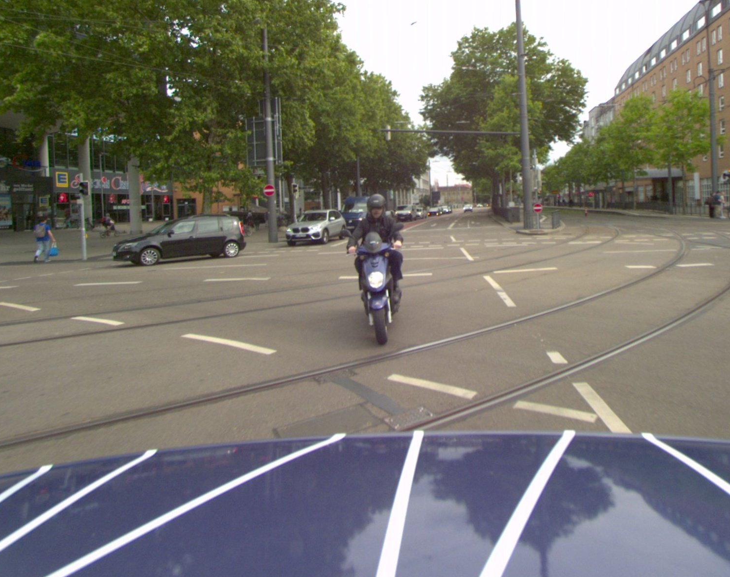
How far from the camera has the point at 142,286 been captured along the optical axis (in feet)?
37.4

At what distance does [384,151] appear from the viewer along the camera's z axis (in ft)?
165

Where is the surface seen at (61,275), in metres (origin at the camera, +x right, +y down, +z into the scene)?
(-9.21, -0.56, 15.21)

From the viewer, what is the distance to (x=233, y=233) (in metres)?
16.9

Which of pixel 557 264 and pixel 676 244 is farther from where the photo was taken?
pixel 676 244

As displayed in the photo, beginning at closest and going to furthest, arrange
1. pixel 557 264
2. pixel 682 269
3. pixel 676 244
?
pixel 682 269, pixel 557 264, pixel 676 244

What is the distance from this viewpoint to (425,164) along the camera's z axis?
64.0 metres

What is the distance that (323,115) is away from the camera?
30.5 metres

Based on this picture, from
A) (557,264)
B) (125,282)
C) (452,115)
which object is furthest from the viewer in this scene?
(452,115)

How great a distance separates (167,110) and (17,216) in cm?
3025

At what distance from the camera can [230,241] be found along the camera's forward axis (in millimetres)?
16766

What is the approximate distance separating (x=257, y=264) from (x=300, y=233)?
6.57 meters

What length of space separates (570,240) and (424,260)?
782 centimetres

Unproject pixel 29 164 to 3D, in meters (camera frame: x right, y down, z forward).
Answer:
(-28.24, -10.87, 40.65)

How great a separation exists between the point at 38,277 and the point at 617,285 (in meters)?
16.1

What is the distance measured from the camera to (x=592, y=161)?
51.6m

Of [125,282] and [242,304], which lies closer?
[242,304]

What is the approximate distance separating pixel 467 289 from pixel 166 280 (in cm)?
779

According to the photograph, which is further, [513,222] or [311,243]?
[513,222]

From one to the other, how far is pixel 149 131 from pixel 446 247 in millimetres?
16046

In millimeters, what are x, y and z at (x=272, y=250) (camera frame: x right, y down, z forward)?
(-4150, -1902, 21446)

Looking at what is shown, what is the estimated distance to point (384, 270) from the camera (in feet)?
17.7

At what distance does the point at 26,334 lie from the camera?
24.5 feet
